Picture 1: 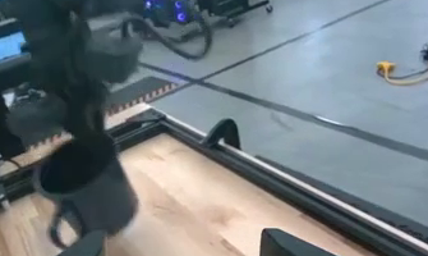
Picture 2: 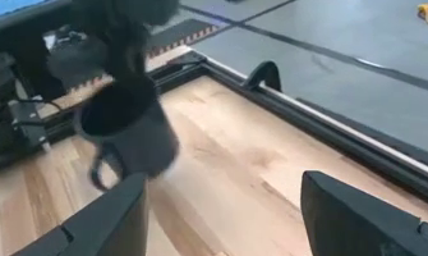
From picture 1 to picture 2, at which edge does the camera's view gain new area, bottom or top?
Bottom.

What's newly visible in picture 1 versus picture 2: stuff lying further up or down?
Up.

